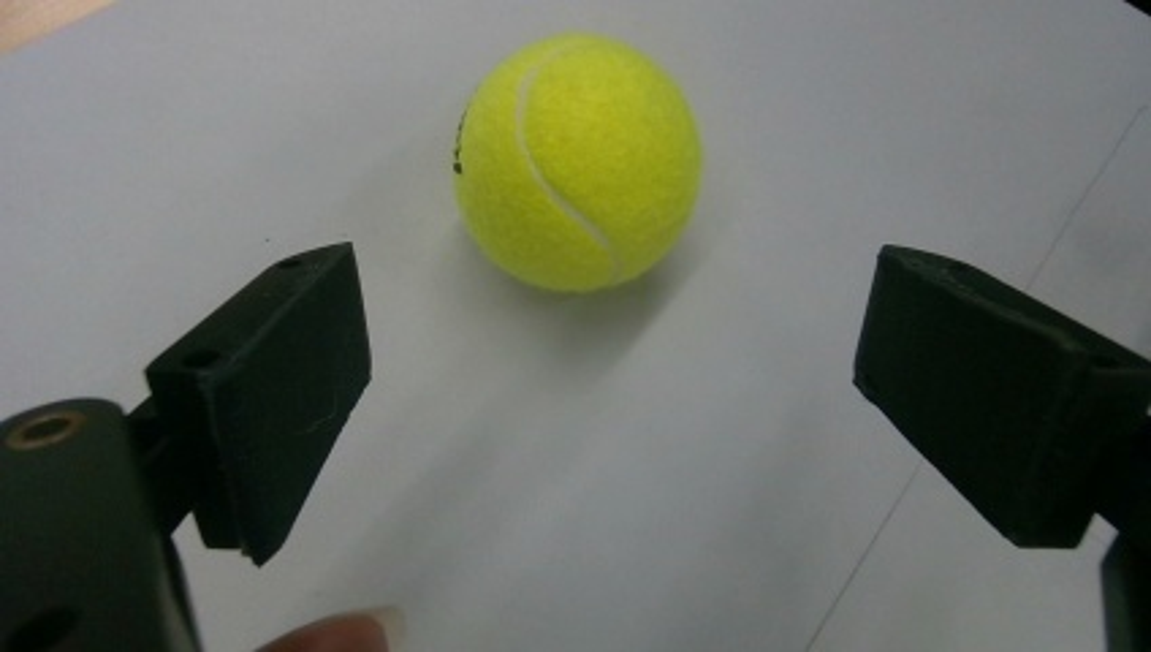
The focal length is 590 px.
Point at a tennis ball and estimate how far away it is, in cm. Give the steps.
Location: (576, 142)
Endpoints: (537, 43), (616, 283)
Size in the image = √((616 − 537)² + (283 − 43)²) = 253 px
Real size ≈ 6.2 cm
Depth = focal length × real size / size in the image = 590 × 6.2 / 253 = 14.5 cm
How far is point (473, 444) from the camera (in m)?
0.162
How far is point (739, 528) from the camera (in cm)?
16.2
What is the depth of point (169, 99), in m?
0.194
